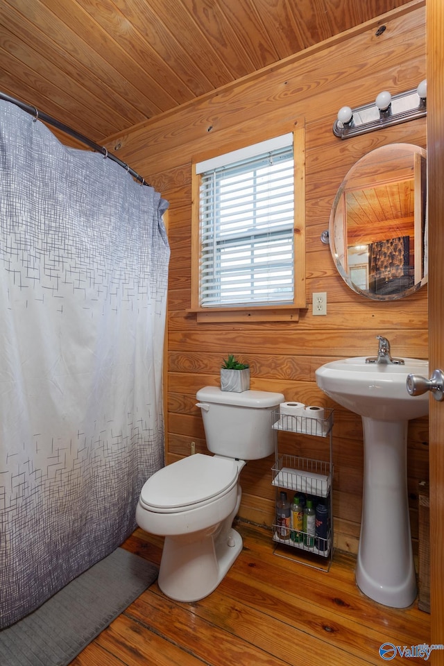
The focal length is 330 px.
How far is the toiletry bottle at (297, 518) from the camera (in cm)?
150.5
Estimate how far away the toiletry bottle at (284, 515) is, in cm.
153.1
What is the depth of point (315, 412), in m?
1.419
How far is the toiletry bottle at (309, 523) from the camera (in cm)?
146.3
